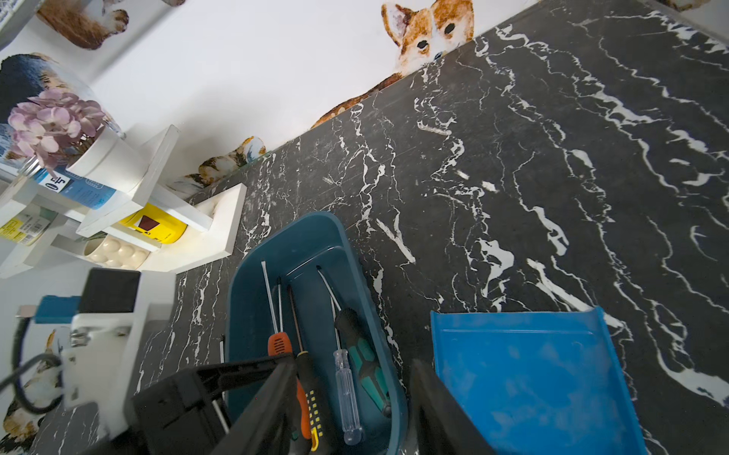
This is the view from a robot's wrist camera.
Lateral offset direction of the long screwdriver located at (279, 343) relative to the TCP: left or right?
left
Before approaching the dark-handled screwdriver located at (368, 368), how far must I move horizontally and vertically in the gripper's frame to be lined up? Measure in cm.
right: 1.2, down: 12.1
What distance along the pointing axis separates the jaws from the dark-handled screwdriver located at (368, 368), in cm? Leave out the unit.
9.3
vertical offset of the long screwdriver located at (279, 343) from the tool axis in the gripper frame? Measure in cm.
down: 12.1
